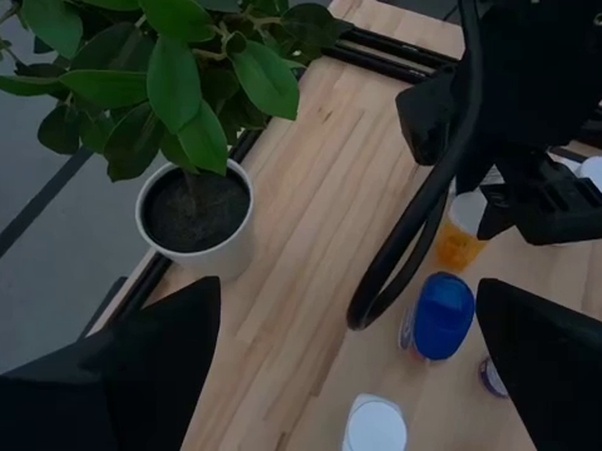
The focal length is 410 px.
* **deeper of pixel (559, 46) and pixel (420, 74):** Pixel (420, 74)
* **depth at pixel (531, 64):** 16.2 centimeters
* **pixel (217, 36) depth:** 20.1 centimeters
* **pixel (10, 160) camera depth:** 174.3 centimeters
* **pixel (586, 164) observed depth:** 33.9 centimeters
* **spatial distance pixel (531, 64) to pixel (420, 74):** 60.0 centimeters
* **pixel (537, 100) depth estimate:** 17.0 centimeters
